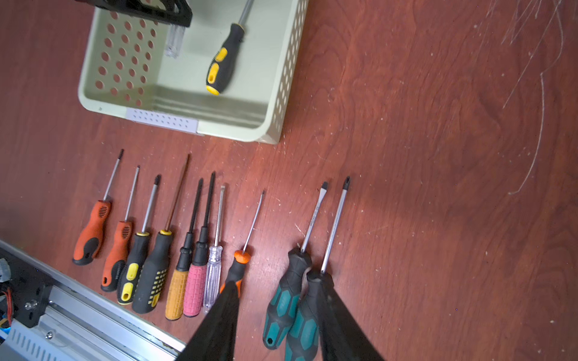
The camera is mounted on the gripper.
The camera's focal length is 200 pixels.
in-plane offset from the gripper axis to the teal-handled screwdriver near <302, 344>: 0.019 m right, 0.141 m down
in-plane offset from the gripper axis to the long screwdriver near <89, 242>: 0.265 m left, 0.109 m down
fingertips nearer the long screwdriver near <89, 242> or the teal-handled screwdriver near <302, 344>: the teal-handled screwdriver
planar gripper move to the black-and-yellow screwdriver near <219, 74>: 0.077 m left, 0.084 m up
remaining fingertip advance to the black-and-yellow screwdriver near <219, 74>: 0.207 m
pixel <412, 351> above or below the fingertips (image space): below
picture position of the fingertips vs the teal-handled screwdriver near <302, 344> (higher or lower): higher
